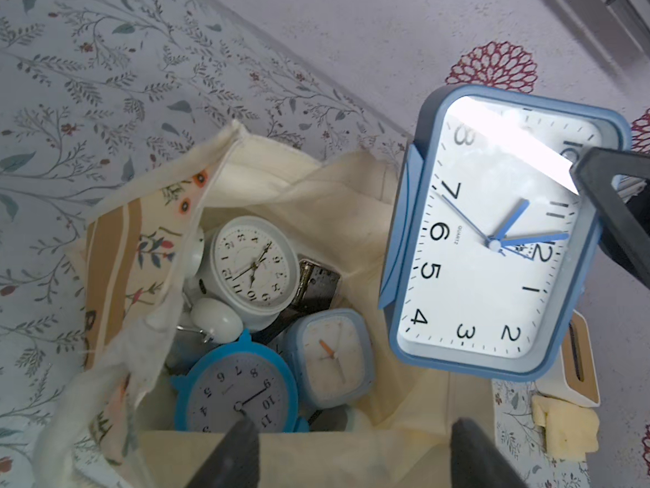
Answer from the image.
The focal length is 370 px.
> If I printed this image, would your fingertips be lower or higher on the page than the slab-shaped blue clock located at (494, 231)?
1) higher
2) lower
2)
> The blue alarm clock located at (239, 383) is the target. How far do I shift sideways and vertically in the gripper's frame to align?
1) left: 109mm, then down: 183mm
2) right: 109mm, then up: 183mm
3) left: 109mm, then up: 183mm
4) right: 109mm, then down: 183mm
1)
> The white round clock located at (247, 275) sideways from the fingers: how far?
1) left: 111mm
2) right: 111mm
1)
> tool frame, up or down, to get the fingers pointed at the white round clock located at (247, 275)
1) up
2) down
2)
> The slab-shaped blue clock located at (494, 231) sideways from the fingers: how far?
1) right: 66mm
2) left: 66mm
1)
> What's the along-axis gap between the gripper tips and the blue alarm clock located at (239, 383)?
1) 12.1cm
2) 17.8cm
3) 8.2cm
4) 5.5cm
2)
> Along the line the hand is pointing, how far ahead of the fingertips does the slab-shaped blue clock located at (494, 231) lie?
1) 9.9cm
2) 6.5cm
1)
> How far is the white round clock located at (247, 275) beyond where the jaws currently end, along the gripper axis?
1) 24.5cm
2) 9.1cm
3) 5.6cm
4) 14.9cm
1)
